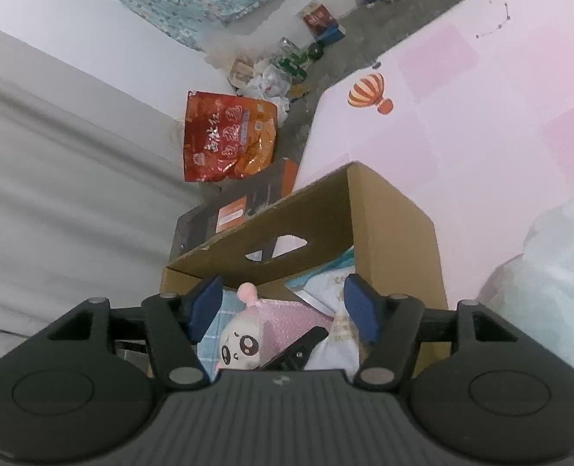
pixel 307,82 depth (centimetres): 154.9
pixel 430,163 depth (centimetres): 32.3
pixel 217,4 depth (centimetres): 136.1
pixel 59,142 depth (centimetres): 116.0
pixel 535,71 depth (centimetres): 23.6
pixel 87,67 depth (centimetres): 115.5
